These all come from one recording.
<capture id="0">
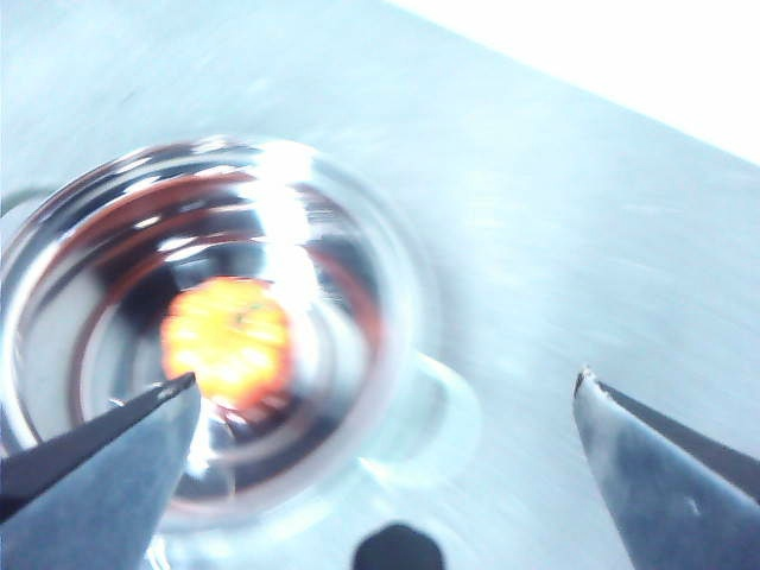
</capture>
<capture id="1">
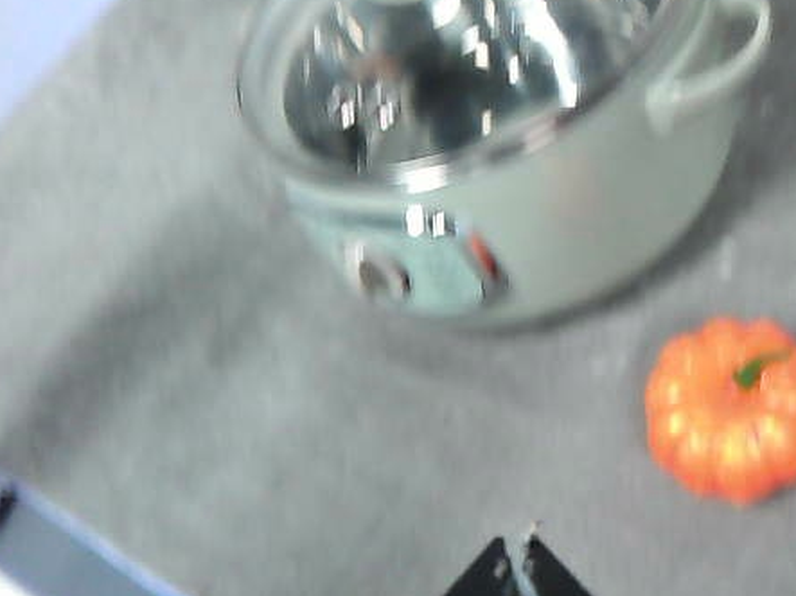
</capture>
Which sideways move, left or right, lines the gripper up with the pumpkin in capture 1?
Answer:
right
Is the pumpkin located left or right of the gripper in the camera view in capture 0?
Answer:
left
